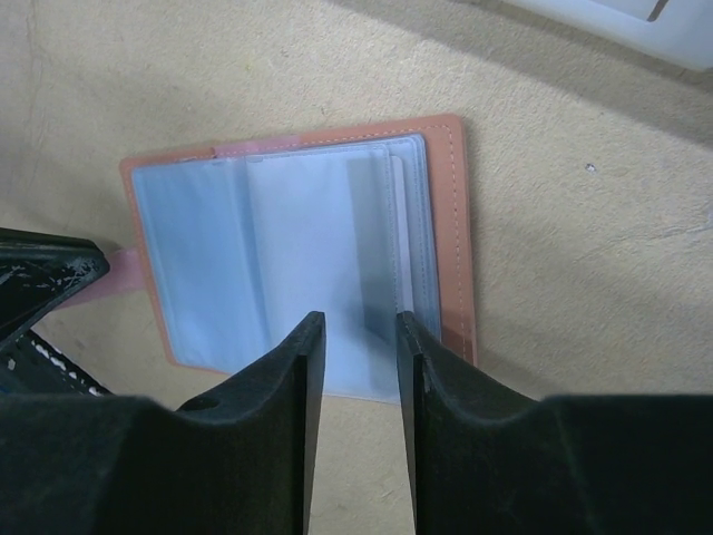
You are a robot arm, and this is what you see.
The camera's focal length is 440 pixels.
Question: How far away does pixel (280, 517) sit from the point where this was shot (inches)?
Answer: 3.1

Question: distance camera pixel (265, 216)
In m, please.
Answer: 0.168

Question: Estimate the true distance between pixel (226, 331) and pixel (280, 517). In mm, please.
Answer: 129

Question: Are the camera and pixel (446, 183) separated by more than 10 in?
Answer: no

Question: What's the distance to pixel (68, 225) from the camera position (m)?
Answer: 0.235

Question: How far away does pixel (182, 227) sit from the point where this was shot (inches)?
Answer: 7.5

